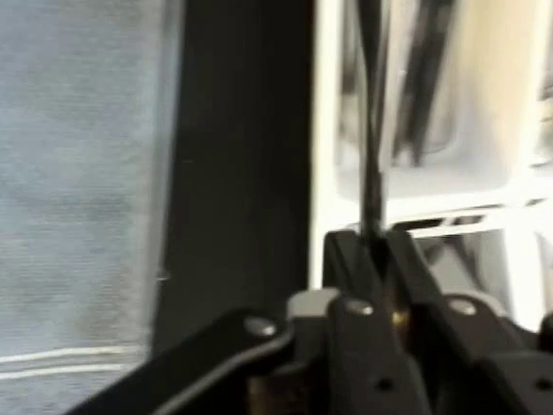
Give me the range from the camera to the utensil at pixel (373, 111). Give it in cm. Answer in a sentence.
Looking through the camera, the utensil at pixel (373, 111) is about 17 centimetres away.
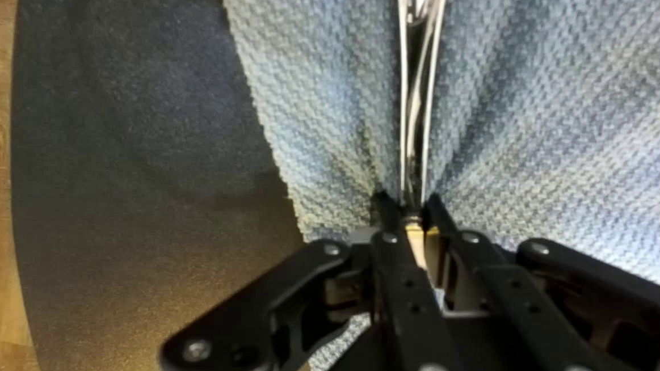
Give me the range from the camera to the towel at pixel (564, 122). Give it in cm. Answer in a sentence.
Looking through the camera, the towel at pixel (564, 122) is about 15 centimetres away.
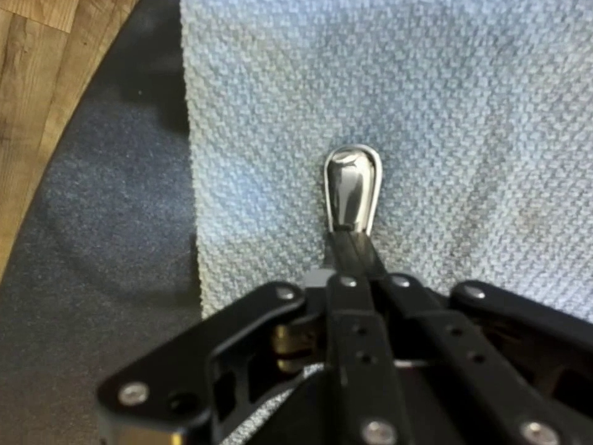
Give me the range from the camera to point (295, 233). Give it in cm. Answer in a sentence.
Looking through the camera, point (295, 233) is about 18 centimetres away.
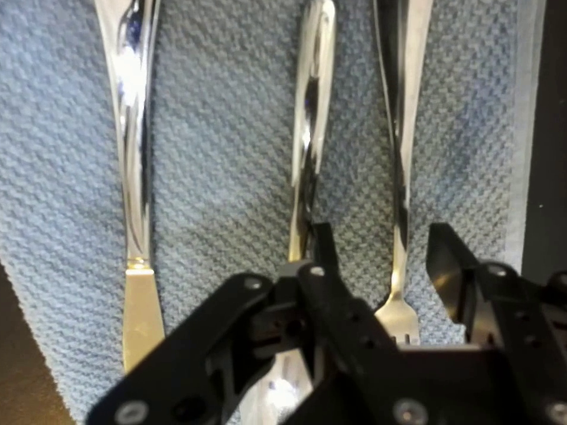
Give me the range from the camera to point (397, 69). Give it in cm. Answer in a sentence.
Looking through the camera, point (397, 69) is about 16 centimetres away.
